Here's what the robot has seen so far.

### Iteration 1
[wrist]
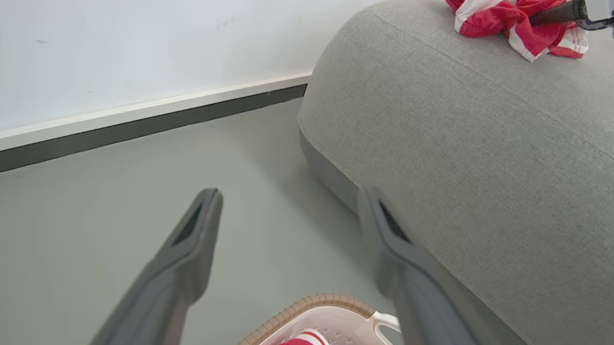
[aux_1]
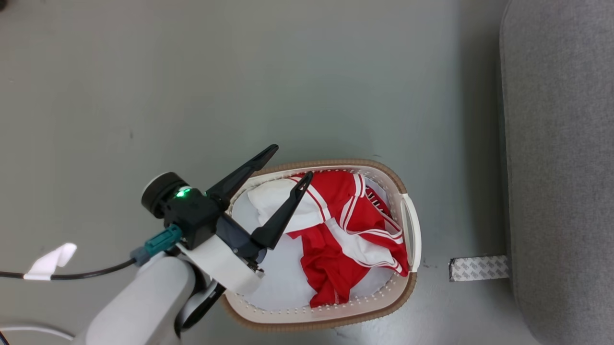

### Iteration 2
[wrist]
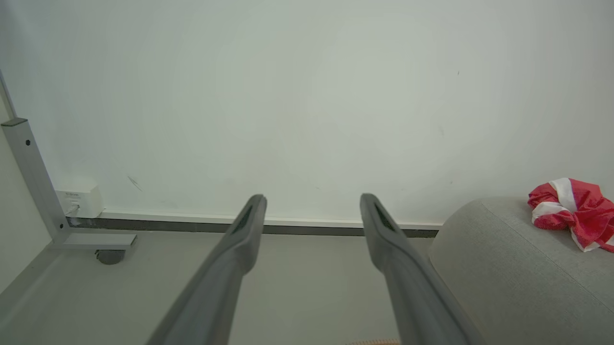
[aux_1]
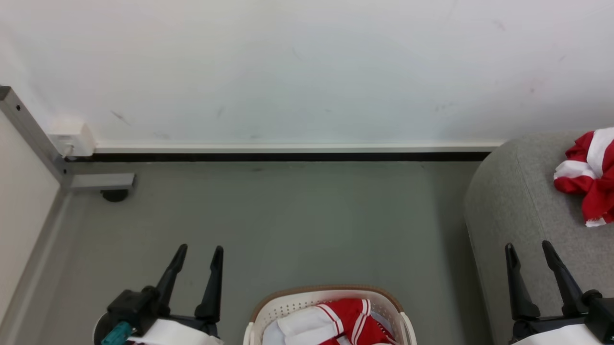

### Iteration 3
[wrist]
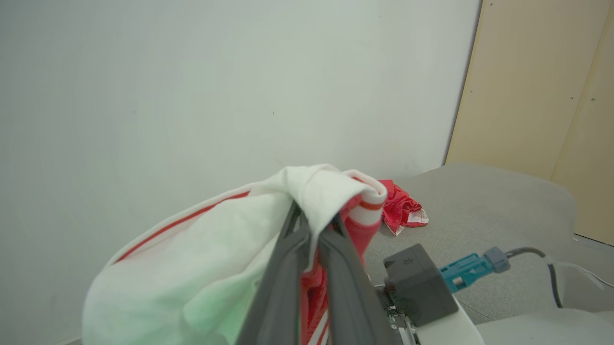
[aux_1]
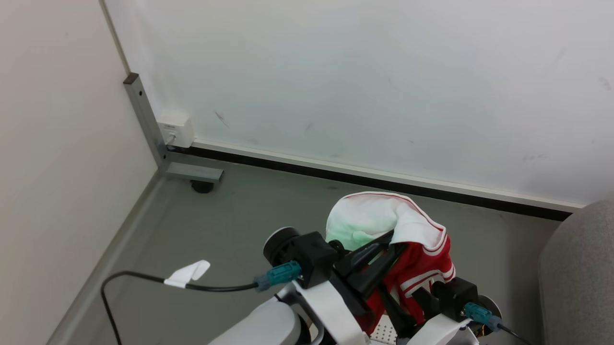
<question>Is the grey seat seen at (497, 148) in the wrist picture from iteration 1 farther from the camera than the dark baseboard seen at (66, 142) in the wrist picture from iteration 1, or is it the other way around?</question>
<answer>dark baseboard</answer>
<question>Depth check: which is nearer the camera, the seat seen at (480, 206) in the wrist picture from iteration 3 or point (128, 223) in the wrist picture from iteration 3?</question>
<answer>point (128, 223) in the wrist picture from iteration 3</answer>
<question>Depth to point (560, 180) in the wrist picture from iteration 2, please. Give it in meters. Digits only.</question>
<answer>0.474</answer>
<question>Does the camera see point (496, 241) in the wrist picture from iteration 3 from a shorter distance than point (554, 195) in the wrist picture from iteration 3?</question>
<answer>Yes</answer>
